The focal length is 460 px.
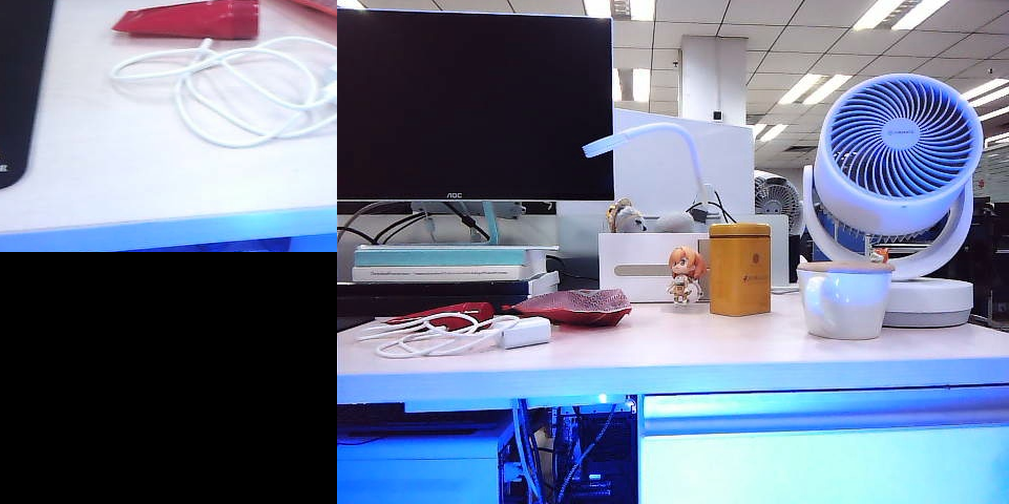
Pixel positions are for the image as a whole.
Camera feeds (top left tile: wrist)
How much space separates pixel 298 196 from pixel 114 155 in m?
0.12

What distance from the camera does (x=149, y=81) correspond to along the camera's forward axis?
1.144ft

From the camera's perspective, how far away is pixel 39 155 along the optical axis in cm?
29.7

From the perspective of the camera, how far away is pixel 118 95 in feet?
1.11

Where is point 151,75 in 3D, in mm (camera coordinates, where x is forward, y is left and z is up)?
(350, 13, 38)

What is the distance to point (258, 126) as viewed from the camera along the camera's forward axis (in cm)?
30.9

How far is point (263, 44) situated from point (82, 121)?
0.16 metres

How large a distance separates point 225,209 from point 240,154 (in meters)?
0.04

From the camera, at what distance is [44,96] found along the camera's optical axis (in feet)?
1.11

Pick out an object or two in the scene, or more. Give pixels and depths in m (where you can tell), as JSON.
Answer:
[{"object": "tabletop", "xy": [181, 178], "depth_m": 0.278}, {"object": "white cable", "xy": [222, 92]}]

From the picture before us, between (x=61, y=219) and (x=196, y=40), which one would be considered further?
(x=196, y=40)

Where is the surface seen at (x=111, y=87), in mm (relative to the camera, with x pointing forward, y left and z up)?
(345, 42, 28)

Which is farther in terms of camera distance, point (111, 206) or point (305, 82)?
point (305, 82)

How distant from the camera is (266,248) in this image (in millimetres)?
1089

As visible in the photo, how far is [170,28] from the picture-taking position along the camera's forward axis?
386 millimetres

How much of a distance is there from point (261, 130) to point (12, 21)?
0.24 m

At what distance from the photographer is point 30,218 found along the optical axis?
0.861ft

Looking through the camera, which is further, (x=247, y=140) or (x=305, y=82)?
(x=305, y=82)
